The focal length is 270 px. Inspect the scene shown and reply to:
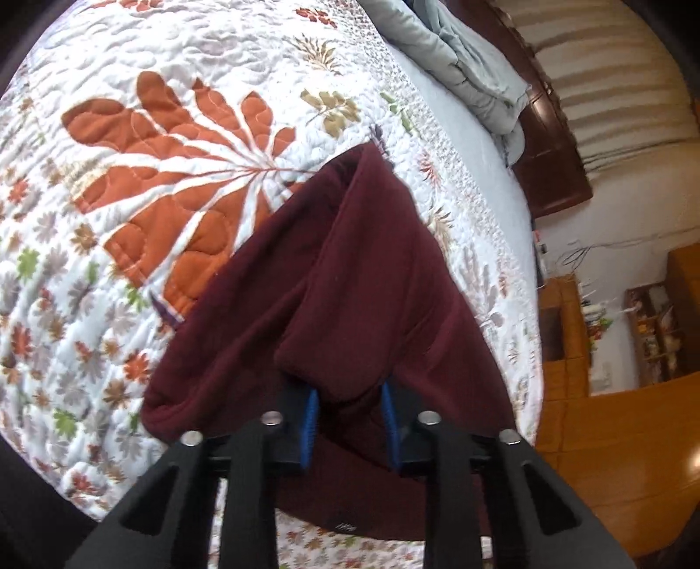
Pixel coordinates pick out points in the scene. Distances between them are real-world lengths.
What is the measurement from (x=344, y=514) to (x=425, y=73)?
95.1 cm

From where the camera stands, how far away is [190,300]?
106 mm

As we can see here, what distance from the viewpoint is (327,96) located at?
0.21 meters

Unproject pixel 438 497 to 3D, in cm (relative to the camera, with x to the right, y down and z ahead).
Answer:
(2.1, 4.6, 4.8)

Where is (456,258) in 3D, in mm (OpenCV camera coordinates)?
(153, -59, 363)

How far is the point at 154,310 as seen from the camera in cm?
9.3

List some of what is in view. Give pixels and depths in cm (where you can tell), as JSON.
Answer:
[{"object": "grey blanket", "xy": [463, 57]}, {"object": "dark wooden headboard", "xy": [556, 145], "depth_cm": 114.9}]

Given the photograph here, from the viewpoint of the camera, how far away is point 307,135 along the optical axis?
6.91 inches

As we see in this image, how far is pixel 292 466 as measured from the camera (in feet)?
0.21

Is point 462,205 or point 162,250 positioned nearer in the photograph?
point 162,250

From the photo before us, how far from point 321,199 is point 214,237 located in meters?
0.07

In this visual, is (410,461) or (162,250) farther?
(162,250)

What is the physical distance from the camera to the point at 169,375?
0.301ft

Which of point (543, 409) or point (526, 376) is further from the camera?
point (543, 409)

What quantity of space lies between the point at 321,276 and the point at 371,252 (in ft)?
0.11

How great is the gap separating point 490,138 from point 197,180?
1288 millimetres

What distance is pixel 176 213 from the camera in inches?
3.93

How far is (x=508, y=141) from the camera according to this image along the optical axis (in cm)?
100.9
